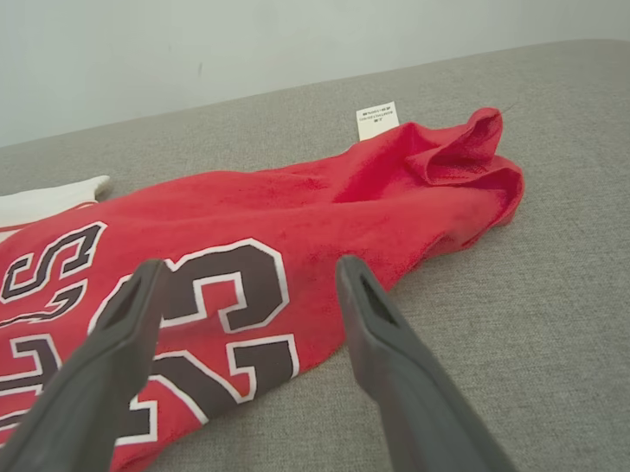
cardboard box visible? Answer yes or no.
No.

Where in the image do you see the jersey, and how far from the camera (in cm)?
(196, 262), 17.1 cm

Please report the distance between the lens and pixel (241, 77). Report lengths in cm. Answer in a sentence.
The range from the camera to pixel (241, 77) is 61.8 cm.

